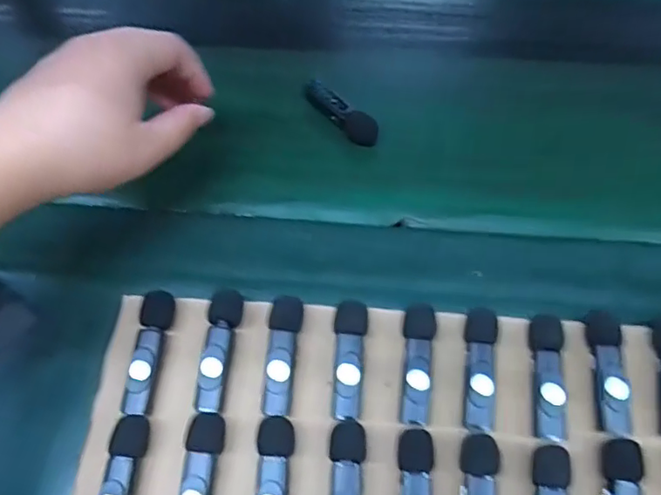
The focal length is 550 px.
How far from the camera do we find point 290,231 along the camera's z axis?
1.165 feet

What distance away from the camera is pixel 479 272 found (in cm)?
33.7

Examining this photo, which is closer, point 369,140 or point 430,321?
point 430,321

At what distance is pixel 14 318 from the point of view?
0.28 metres

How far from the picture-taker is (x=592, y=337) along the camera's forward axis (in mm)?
300

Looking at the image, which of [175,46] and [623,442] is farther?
[175,46]

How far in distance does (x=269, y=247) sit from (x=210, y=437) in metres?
0.12

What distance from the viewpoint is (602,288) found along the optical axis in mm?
328

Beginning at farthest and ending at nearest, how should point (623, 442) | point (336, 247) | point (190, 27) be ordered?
1. point (190, 27)
2. point (336, 247)
3. point (623, 442)

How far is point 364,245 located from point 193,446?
15.5 cm

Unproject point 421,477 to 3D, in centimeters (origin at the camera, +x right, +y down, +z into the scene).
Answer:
(4.5, 11.4, 27.3)

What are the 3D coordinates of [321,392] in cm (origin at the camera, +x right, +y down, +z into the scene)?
(-0.5, 8.0, 30.0)

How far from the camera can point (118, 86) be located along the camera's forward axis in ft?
0.89

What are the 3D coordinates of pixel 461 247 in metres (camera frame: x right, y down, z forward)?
(0.083, 0.000, 0.346)

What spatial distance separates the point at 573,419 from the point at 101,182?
275mm

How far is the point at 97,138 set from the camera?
0.27m

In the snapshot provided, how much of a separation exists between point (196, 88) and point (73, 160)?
0.315 ft

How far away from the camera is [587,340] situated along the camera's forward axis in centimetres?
30.1

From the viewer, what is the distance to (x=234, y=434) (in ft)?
0.96

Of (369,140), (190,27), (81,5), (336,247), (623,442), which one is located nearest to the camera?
(623,442)

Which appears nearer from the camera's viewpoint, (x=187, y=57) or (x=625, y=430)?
(x=625, y=430)

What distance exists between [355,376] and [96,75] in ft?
0.65

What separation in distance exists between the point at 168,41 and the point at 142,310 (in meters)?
0.15
